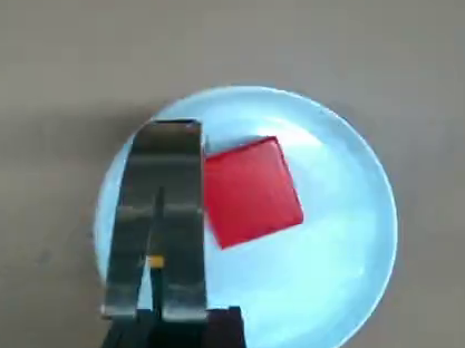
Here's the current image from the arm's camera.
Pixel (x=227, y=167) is 5 centimetres above the work surface.
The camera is 27 centimetres above the work surface.
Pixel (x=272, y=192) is 5 centimetres above the work surface.
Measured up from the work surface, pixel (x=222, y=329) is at 16 centimetres.
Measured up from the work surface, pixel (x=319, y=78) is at 0 centimetres.
